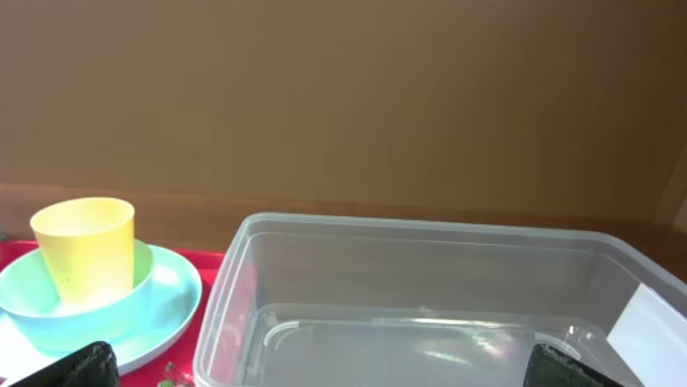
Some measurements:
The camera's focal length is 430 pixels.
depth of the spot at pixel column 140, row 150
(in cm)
59.1

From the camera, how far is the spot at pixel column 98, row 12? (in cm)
51.9

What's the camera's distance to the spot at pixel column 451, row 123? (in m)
0.590

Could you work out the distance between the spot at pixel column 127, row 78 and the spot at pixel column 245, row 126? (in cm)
16.6

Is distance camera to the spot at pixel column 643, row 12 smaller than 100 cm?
Yes.

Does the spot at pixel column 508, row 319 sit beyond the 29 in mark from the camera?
No.

